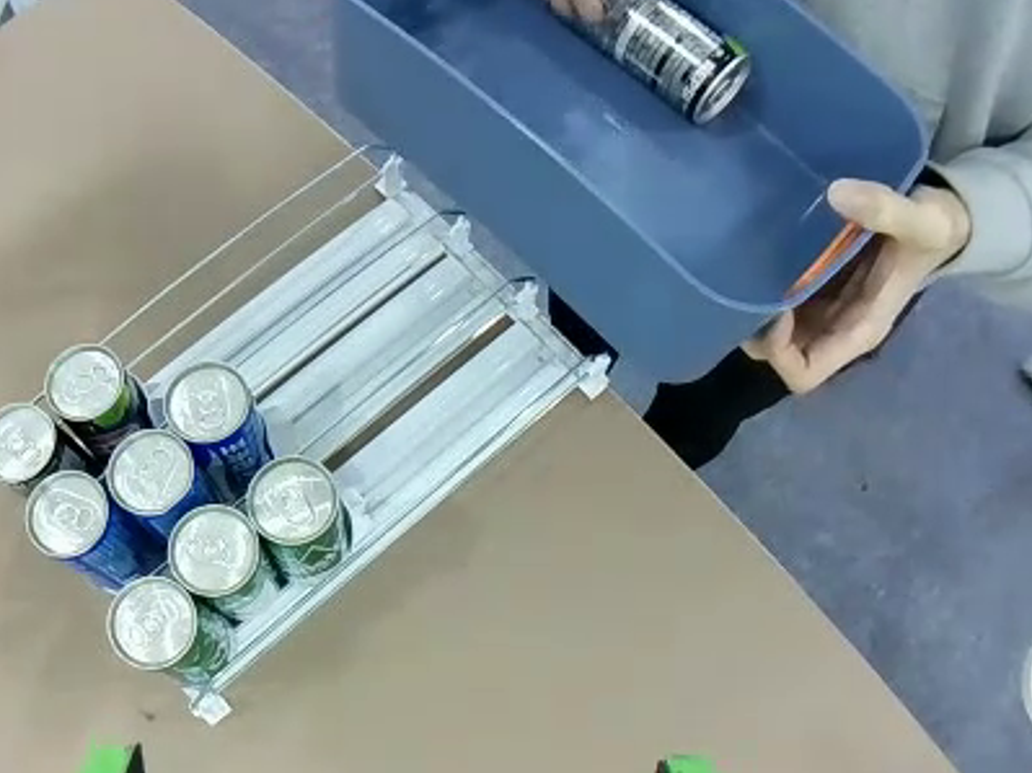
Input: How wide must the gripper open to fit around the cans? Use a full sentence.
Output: The breadth of the cans is about 2 inches.
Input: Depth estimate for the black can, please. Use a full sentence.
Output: The black can lies at roughly 18 inches from the camera.
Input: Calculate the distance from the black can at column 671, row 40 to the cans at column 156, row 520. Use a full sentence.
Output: The straight-line distance between the black can and the cans is 16 inches.
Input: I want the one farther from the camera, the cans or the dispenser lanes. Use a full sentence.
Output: Of the pair the cans and the dispenser lanes, the one farther out is the dispenser lanes.
